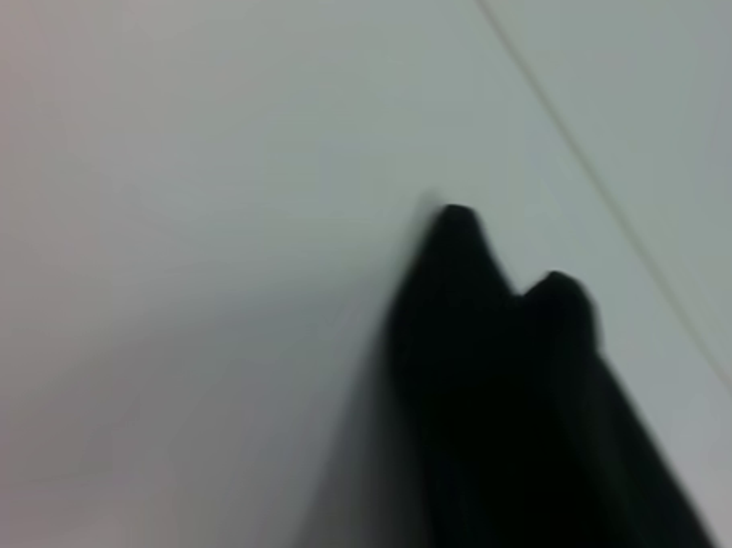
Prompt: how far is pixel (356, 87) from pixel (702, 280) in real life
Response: 248mm.

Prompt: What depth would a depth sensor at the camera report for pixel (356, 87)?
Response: 300mm.

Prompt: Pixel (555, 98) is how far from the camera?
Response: 409mm.

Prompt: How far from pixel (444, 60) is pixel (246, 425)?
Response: 172mm.

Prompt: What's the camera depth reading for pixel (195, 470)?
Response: 214mm.

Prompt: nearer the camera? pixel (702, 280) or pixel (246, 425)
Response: Pixel (246, 425).

